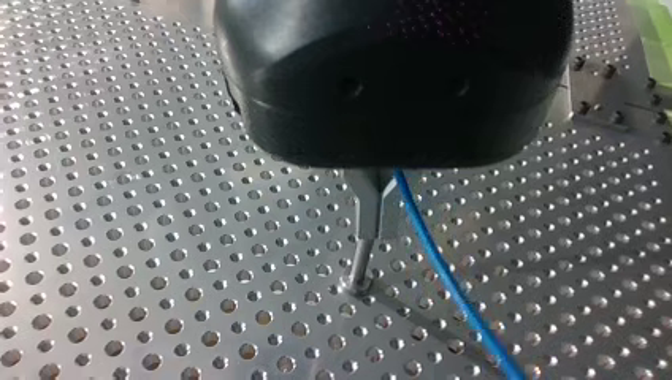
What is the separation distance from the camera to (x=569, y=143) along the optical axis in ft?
1.28

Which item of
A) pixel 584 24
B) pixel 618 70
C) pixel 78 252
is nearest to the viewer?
pixel 78 252

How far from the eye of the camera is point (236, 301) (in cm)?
25.9

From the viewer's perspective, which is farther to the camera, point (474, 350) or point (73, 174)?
point (73, 174)

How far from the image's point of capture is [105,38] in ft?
1.35

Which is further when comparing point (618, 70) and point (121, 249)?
point (618, 70)

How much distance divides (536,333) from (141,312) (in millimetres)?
213

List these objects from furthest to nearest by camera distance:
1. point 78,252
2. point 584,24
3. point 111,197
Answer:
point 584,24 > point 111,197 > point 78,252

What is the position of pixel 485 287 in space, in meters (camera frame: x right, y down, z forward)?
(0.085, 0.049, 0.285)

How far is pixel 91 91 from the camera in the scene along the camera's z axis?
36.3cm

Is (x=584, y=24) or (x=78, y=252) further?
(x=584, y=24)

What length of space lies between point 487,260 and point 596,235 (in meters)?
0.09

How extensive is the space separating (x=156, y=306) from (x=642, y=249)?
30.5 centimetres

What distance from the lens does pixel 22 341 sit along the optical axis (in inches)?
9.08

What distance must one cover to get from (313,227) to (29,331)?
0.16 metres

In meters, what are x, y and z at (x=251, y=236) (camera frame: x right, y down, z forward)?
(-0.054, 0.019, 0.289)

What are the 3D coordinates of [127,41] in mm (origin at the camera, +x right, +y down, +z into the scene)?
(-183, -139, 413)

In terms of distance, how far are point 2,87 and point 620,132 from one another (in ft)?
1.61

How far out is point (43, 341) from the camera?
233mm

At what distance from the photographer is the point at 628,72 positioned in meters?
0.48

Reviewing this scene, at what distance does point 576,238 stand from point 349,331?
17.1cm

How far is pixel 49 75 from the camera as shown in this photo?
37.0 centimetres

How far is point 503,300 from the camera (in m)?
0.28
